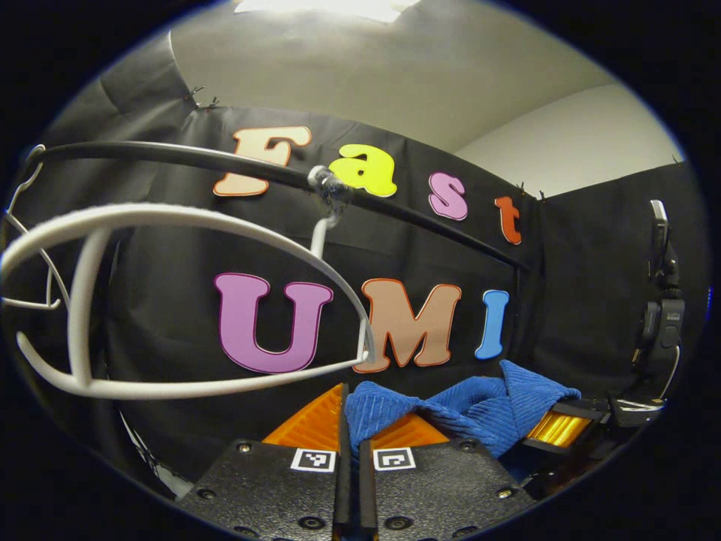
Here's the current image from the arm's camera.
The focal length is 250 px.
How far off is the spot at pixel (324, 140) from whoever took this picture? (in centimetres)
approximately 66.6 cm

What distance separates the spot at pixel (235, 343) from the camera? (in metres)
approximately 0.493 m

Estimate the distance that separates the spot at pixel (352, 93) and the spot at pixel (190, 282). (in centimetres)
approximately 157.6 cm

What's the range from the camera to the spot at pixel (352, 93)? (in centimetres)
approximately 117.9 cm

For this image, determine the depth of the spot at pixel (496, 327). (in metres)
approximately 0.719 m

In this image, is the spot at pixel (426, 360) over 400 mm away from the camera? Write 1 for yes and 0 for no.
1

